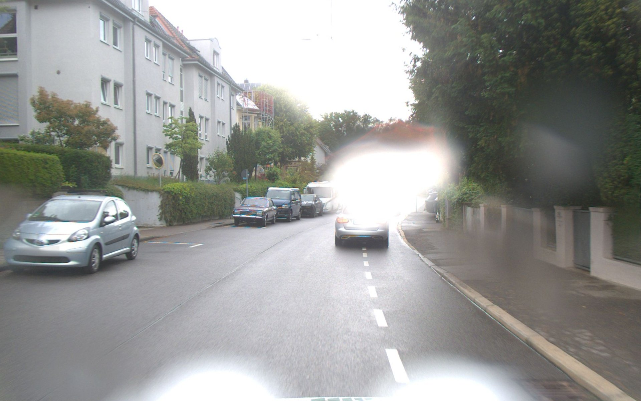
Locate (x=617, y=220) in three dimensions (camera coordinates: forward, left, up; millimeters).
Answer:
(9511, -5144, -388)

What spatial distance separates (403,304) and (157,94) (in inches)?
1012

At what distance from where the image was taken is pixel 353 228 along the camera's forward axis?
54.5 feet

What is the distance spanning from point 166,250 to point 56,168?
3952 millimetres

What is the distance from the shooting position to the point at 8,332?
6.07m

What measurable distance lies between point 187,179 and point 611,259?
2543cm

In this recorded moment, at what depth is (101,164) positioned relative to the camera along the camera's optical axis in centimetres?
1892

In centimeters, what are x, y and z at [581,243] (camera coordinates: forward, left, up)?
(1099, -522, -90)

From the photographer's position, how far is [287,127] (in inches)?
2487

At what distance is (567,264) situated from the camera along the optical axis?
1125 centimetres

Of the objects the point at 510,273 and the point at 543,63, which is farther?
the point at 510,273

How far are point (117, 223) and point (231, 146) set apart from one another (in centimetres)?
2886

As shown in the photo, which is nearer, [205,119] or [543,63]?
[543,63]

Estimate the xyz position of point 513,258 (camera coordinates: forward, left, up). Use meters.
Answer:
(13.57, -4.73, -1.48)

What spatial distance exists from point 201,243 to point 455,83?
10499 millimetres

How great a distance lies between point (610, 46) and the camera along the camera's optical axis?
7.85 metres

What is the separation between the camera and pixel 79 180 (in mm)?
18751

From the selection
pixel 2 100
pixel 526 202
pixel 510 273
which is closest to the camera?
pixel 510 273

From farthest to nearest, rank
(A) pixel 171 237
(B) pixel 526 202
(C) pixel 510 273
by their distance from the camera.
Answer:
(A) pixel 171 237, (B) pixel 526 202, (C) pixel 510 273

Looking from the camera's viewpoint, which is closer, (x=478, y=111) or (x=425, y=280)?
(x=478, y=111)

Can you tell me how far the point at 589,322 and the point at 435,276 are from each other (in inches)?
192

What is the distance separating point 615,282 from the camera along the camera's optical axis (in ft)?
30.2

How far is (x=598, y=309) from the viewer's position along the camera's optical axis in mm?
7229
